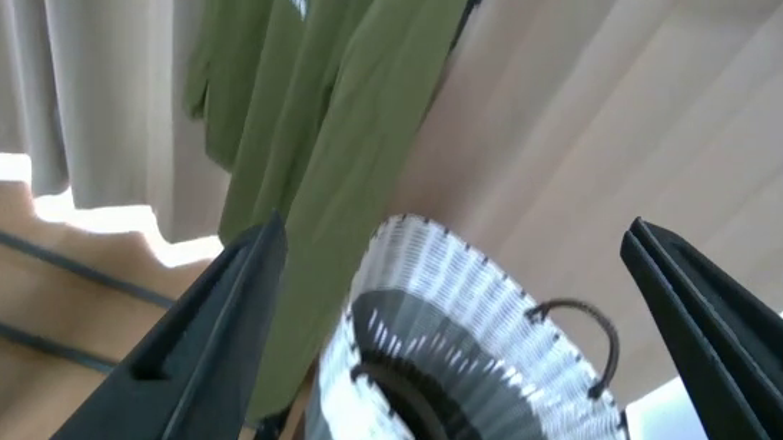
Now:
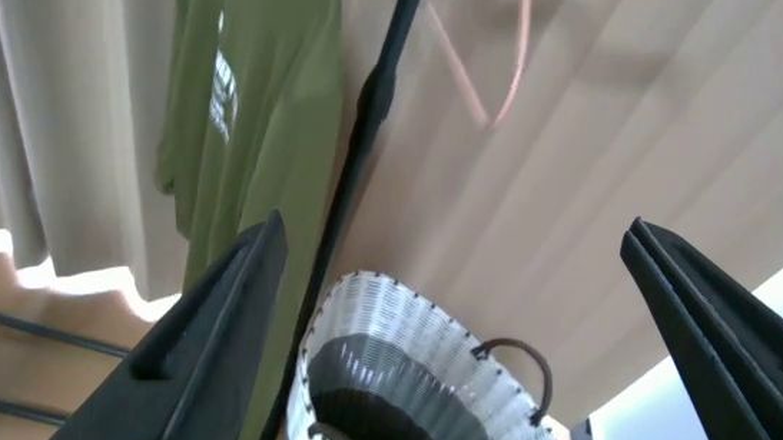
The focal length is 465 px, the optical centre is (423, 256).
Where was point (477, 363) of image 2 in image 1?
[530, 327]
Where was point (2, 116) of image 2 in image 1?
[29, 21]
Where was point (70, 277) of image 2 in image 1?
[90, 210]
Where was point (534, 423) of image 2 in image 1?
[593, 396]
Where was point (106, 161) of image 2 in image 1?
[137, 81]
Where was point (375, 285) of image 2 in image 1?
[422, 233]
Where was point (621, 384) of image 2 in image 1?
[665, 375]
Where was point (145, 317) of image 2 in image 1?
[167, 263]
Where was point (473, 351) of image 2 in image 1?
[526, 313]
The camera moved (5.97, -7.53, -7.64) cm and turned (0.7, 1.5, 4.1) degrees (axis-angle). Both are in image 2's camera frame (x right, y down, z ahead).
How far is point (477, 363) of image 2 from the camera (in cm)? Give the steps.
In image 1: (530, 327)
Lens distortion: small
Without the rotation = (530, 327) rotated by (-0.7, -1.5, -4.1) degrees = (522, 325)
Disparity in x = 522 - 477 = 45 px
Pixels from centre = 522 - 423 = 99 px
Depth = (focal length * move right - pixels from centre * move ahead) / disparity = (465 * 5.97 - 99 * (-7.64)) / 45 = (2776.05 - (-756.36)) / 45 = 3532.41 / 45 = 78.5 cm
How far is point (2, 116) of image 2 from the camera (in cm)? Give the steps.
In image 1: (29, 21)
Lens distortion: too large to triangulate
Depth: about 77.9 cm
